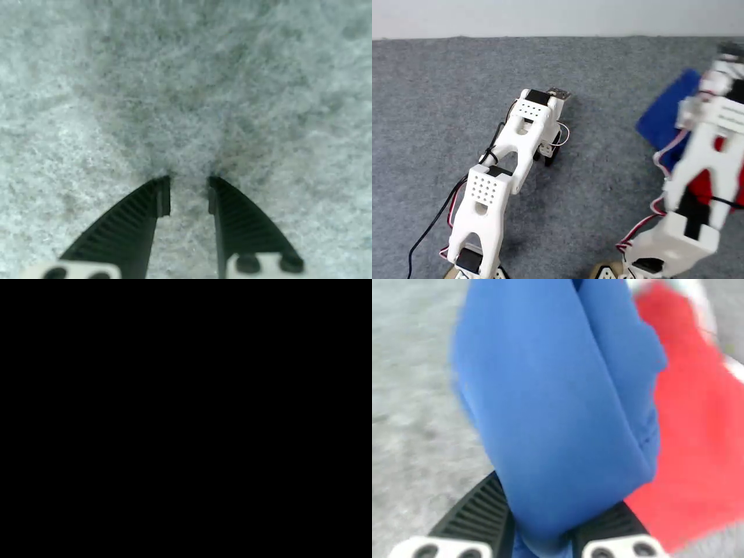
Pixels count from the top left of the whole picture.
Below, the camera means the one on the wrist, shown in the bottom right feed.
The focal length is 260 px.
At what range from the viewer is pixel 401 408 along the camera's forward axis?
0.239 metres

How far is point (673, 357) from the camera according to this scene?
233mm

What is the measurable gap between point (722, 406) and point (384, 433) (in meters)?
0.303

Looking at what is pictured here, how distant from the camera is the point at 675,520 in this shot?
0.220m

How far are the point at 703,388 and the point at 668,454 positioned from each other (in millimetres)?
65

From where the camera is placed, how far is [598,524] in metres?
0.087

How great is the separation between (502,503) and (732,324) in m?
0.237

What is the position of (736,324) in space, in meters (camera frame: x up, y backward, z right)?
(0.077, -0.222, 0.152)

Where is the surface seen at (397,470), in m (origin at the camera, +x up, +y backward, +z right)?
(-0.051, -0.249, -0.148)

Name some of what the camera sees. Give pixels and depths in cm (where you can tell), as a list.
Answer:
- red shirt [688,430]: 23.4 cm
- cloth [558,412]

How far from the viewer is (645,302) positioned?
8.88 inches

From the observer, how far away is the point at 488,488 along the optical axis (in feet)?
0.323

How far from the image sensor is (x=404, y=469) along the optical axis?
0.818 feet

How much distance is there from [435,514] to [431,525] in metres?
0.012

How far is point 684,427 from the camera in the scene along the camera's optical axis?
234 mm
